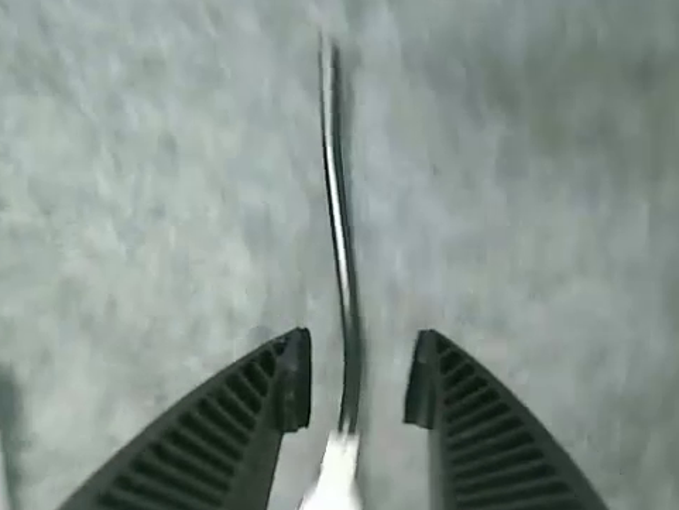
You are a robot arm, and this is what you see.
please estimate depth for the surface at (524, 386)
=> Maybe 20.2 cm.
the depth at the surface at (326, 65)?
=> 18.9 cm.
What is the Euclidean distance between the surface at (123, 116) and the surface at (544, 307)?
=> Roughly 14.2 cm.
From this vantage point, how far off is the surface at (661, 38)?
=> That's 18.1 cm.
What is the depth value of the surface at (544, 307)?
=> Maybe 19.7 cm.
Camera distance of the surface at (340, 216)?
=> About 19.4 cm.
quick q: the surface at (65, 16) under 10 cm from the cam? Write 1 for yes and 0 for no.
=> 0
